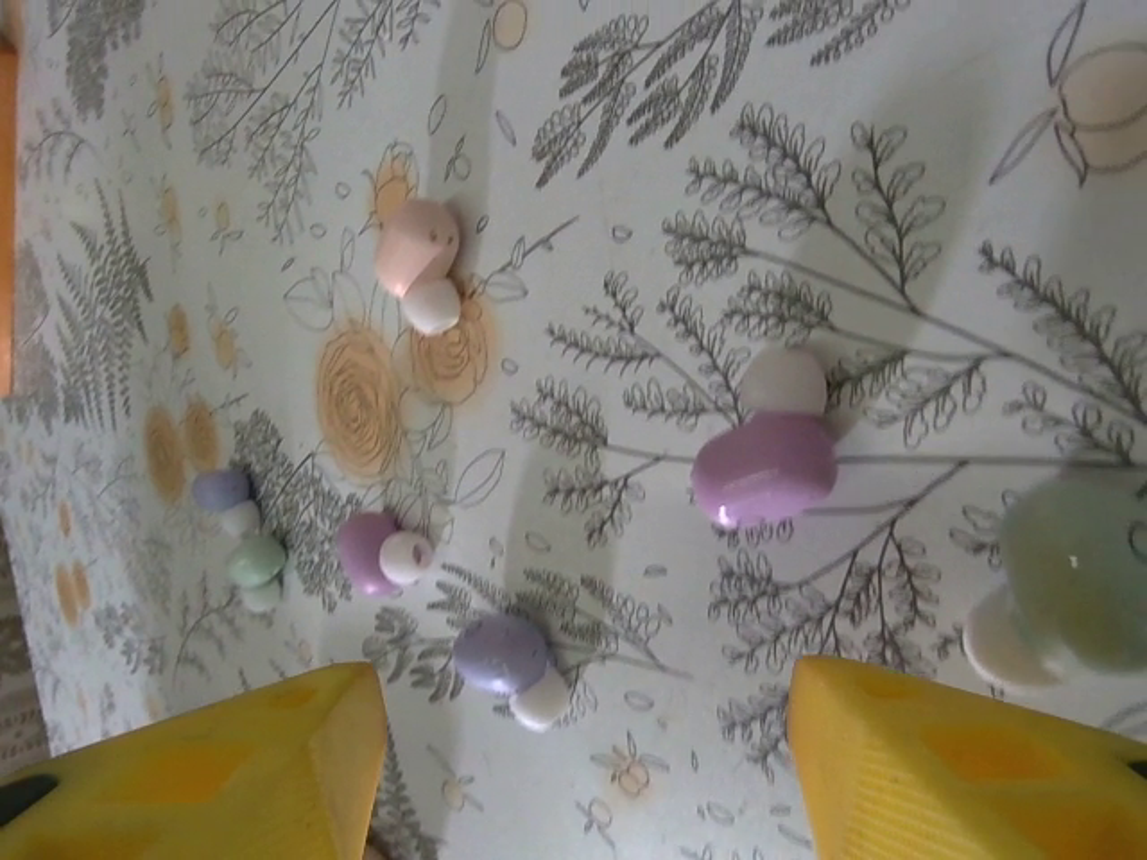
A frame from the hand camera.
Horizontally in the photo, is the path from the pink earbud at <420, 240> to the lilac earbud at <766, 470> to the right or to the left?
right
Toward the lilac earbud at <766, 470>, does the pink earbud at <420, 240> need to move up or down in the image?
down
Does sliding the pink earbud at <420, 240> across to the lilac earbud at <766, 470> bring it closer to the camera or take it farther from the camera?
closer
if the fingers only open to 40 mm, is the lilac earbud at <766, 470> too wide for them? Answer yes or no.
no
